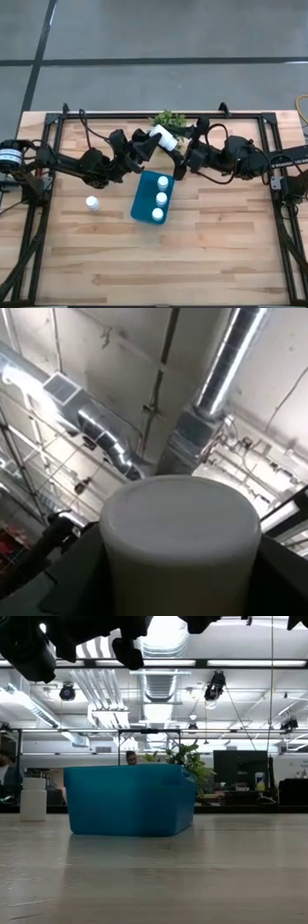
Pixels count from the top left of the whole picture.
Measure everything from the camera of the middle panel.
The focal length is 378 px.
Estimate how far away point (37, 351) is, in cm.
400.0
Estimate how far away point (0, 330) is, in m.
4.079
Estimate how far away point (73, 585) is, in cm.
7.5
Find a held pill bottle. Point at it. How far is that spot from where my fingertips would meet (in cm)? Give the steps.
Where the fingertips would meet: at (174, 541), depth ≈ 11.0 cm
Held pill bottle: at (178, 571), depth ≈ 8.2 cm
Forward = object depth - fingertip depth = 8.2 - 11.0 = -2.8 cm
Right of the fingertips ≈ -0.2 cm
Down from the fingertips ≈ 0.2 cm
Total distance = sqrt(forward^2 + right^2 + down^2) = sqrt((-2.8)^2 + (-0.2)^2 + 0.2^2) = 2.8 cm
